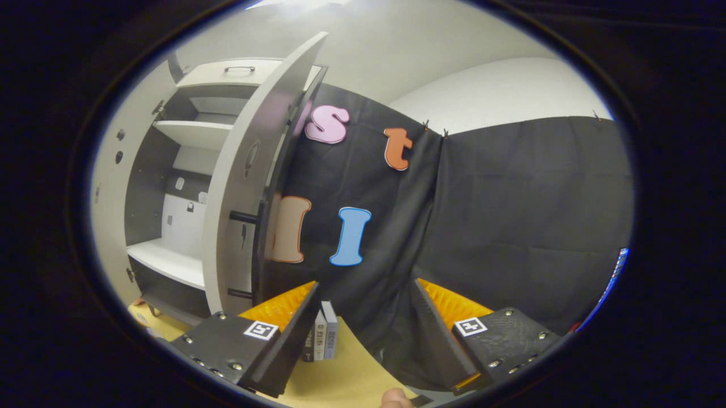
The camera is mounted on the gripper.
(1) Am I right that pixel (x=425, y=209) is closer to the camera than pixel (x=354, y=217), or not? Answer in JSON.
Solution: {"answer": false}
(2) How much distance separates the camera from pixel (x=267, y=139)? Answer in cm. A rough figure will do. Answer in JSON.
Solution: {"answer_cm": 23}
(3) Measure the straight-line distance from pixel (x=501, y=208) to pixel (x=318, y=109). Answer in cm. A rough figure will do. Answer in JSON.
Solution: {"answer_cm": 98}
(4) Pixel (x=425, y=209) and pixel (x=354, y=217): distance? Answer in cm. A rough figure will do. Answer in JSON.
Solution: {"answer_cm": 40}
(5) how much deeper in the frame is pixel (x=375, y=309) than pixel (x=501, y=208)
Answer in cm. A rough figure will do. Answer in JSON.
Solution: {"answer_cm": 25}
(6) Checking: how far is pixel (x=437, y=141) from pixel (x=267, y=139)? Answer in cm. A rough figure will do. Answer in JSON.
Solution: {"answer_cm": 108}
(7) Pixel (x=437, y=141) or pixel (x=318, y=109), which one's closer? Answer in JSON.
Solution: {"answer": "pixel (x=318, y=109)"}
